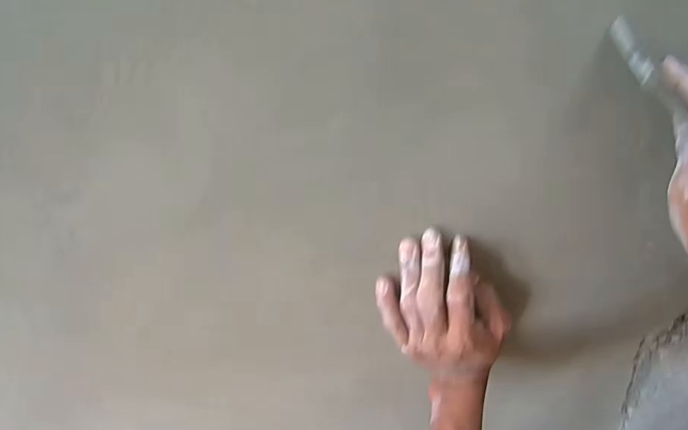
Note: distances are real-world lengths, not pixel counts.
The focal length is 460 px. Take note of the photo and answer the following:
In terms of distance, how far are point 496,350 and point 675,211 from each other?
7.95 inches

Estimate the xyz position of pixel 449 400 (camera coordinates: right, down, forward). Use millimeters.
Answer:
(99, 170, 397)

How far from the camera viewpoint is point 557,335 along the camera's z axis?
495 mm

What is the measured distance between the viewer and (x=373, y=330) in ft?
1.31

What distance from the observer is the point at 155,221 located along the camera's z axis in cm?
30.4

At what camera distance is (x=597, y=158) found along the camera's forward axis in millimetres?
353

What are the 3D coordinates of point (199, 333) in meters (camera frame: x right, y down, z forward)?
(-0.122, 0.097, 0.365)

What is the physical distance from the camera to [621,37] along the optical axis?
264 mm

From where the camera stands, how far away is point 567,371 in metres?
0.57

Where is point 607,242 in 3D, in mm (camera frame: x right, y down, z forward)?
(269, 17, 418)

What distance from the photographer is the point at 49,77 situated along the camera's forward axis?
23.3 centimetres

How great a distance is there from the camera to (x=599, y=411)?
2.257ft

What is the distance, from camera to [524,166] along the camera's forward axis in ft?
1.16
